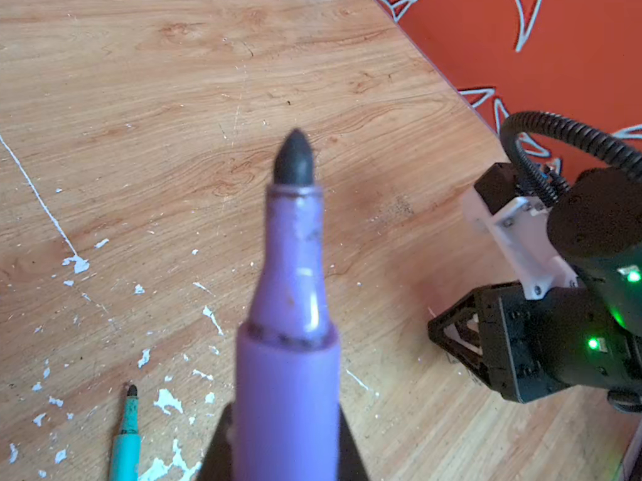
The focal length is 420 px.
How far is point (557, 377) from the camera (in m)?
0.271
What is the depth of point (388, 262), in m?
0.398
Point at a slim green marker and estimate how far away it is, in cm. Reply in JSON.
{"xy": [126, 444], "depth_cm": 24.1}
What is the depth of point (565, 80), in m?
0.581
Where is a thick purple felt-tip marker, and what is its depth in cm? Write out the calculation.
Pixel: (289, 348)
Edges: (236, 350), (339, 352)
Size in pixels = sqrt((339 - 236)^2 + (352 - 350)^2) = 103 px
Physical size: about 1.4 cm
Distance from the camera = focal length * physical size / size in pixels = 420 * 1.4 / 103 = 5.7 cm
